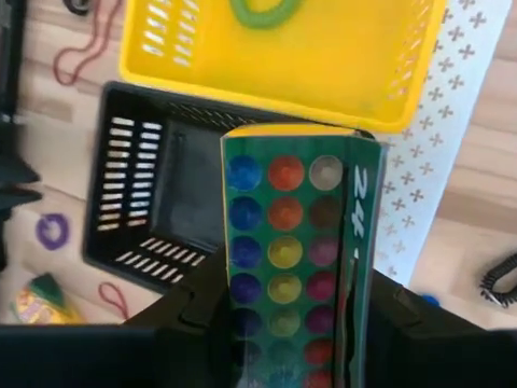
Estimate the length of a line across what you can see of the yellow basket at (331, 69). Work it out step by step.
Physical size ≈ 15.3 cm
Edges: (120, 66), (428, 66)
Size in the image = 428 - 120 = 308 px
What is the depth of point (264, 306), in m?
0.083
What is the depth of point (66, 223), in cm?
47.5
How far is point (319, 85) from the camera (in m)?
0.214
